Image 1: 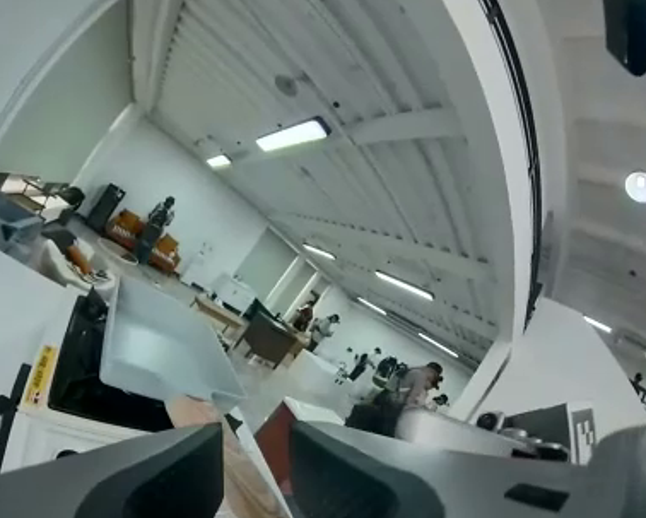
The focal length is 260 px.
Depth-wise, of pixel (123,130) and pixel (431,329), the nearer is pixel (123,130).
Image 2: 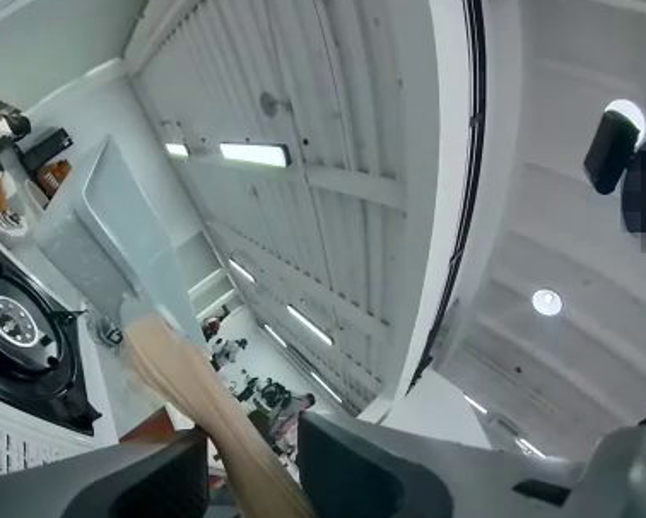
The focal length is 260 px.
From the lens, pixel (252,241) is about 4.87 m away.
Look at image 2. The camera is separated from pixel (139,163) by 4.53 m.
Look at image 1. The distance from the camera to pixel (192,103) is 3.44 m.
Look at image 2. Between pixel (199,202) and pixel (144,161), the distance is 1.64 m.
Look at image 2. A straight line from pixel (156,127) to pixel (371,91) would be 5.09 m long.
